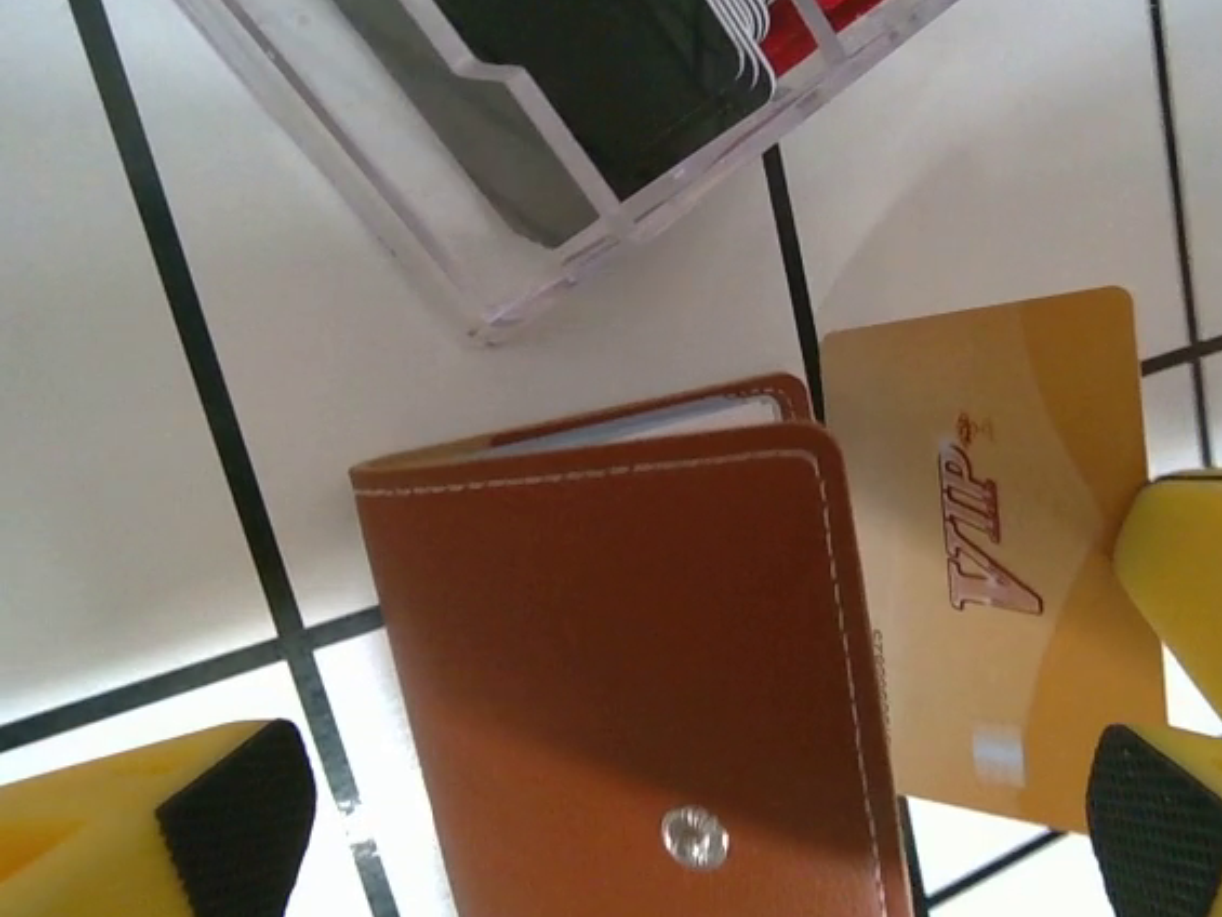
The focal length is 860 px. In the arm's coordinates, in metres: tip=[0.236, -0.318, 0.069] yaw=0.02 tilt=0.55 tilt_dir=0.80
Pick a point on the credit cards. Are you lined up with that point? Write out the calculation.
Credit cards: pixel (585, 35)
Spot straight below the gripper: (661, 722)
Gap right in the picture ≈ -0.008 m
Gap up in the picture ≈ 0.080 m
Picture right, in the arm's axes = (cos(yaw), sin(yaw)) = (cos(0.02), sin(0.02)) = (1.000, 0.020)
Picture up, in the arm's axes = (-sin(yaw), cos(yaw)) = (-0.020, 1.000)
Move = gap right · picture right + gap up · picture up = -0.008 · (1.000, 0.020) + 0.080 · (-0.020, 1.000) = (-0.010, 0.080) m
Goal = tip + move = (0.236, -0.318) + (-0.010, 0.080) = (0.226, -0.238) m
Length of the move = √((-0.010)² + 0.080²) = 0.081 m
Lined up (within 0.02 m)? 0.081 ≥ 0.02, so no
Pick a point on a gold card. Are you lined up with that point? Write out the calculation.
Gold card: pixel (983, 554)
Spot straight below the gripper: (661, 722)
Gap right in the picture ≈ 0.063 m
Gap up in the picture ≈ 0.013 m
Picture right, in the arm's axes = (cos(yaw), sin(yaw)) = (cos(0.02), sin(0.02)) = (1.000, 0.020)
Picture up, in the arm's axes = (-sin(yaw), cos(yaw)) = (-0.020, 1.000)
Move = gap right · picture right + gap up · picture up = 0.063 · (1.000, 0.020) + 0.013 · (-0.020, 1.000) = (0.063, 0.014) m
Goal = tip + move = (0.236, -0.318) + (0.063, 0.014) = (0.299, -0.304) m
Length of the move = √(0.063² + 0.014²) = 0.065 m
Lined up (within 0.02 m)? 0.065 ≥ 0.02, so no
